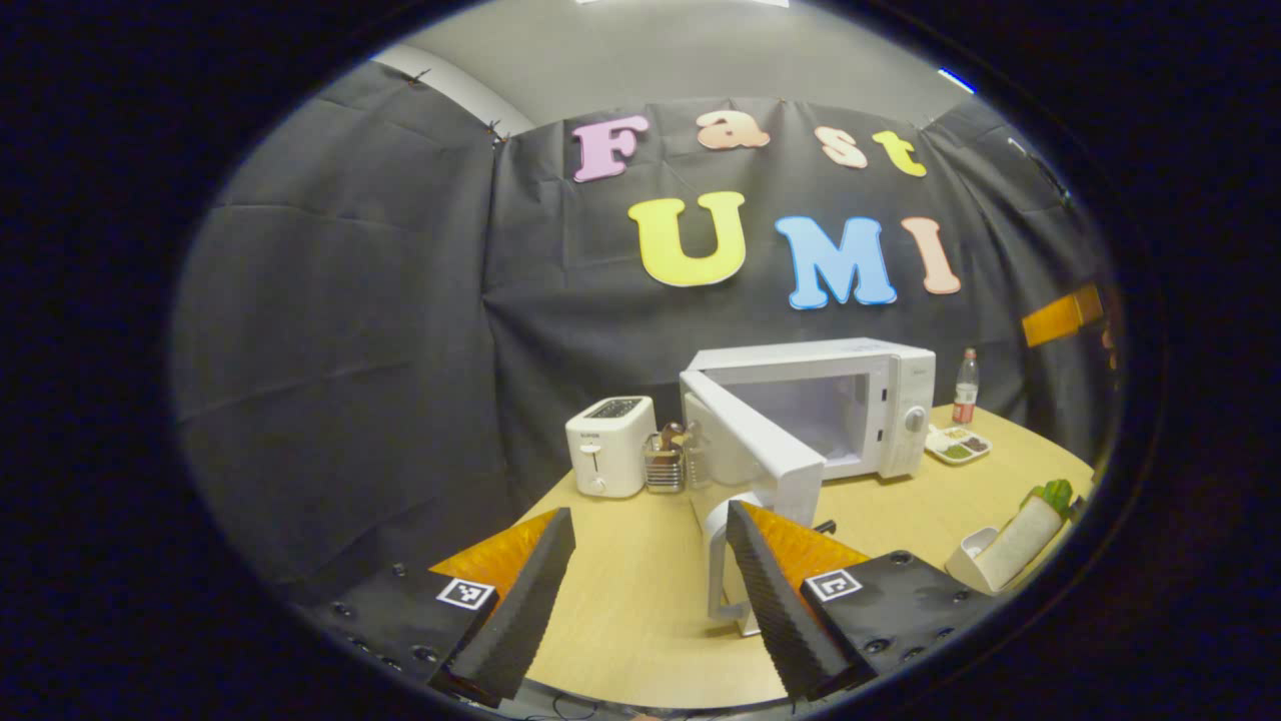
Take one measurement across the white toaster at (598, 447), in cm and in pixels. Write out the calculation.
Real size ~ 14.2 cm
Edge pixels: (568, 447), (642, 447)
Size in the image = 642 - 568 = 74 px
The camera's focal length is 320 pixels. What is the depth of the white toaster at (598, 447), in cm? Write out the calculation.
Distance = focal length * real size / size in the image = 320 * 14.2 / 74 = 61.4 cm
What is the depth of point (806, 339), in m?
0.84
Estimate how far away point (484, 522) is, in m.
0.76
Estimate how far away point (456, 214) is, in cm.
82.0
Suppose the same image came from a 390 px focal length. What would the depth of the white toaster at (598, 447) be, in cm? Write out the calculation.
Distance = focal length * real size / size in the image = 390 * 14.2 / 74 = 74.8 cm
